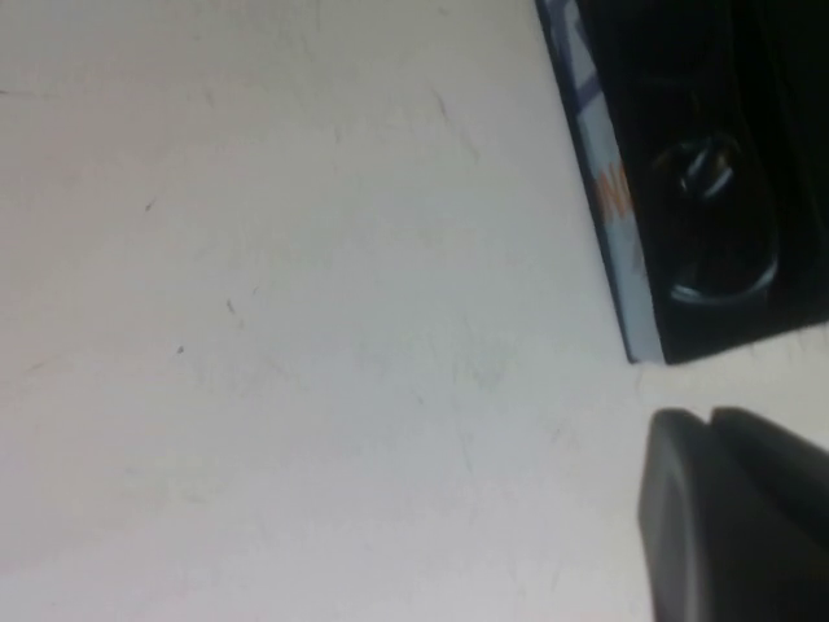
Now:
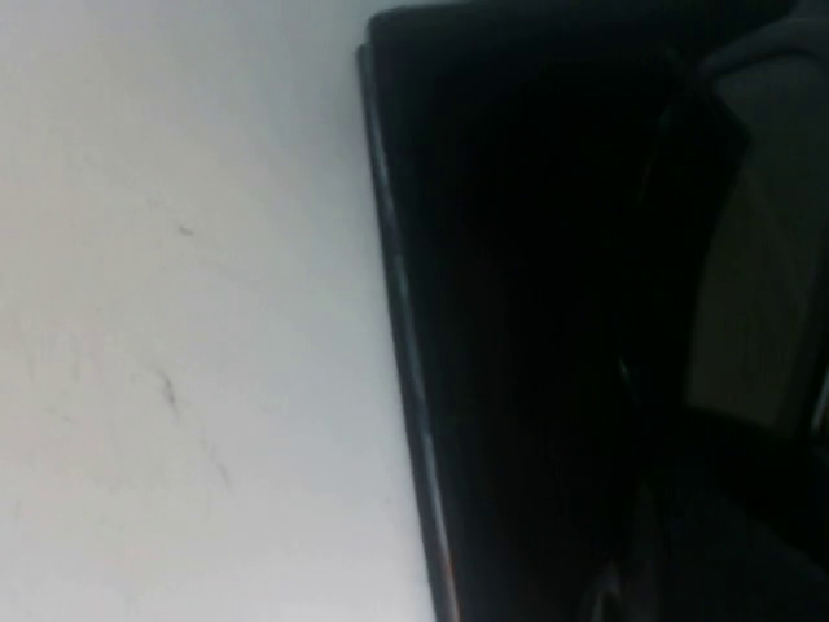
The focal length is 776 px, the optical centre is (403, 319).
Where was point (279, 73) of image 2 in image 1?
out of view
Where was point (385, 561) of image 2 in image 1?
[564, 214]
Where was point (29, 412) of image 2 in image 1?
[362, 125]
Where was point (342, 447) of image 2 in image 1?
[538, 143]
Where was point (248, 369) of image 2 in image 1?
[483, 97]
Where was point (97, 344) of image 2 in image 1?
[399, 84]
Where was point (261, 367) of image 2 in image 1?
[490, 95]
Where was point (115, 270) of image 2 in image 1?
[409, 40]
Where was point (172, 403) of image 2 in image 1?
[441, 118]
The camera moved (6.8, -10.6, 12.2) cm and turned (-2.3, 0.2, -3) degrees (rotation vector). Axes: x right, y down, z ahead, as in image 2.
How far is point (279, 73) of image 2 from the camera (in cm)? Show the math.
Same point in image 1: out of view, so can't triangulate
Estimated depth ≈ 16.5 cm
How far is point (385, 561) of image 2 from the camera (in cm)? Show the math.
Same point in image 1: (564, 214)
Lens distortion: small
With the camera's turn undone = (564, 214) rotated by (2.3, -0.2, 3) degrees = (568, 191)
Disparity in y = 191 − 561 = -370 px
Pixels from centre = 191 − 319 = -128 px
Depth = (focal length × move down − pixels from centre × move ahead) ÷ disparity = (776 × (-10.6) − (-128) × 12.2) ÷ (-370) = (-8225.6 − (-1561.6)) ÷ (-370) = -6664 ÷ (-370) = 18.0 cm
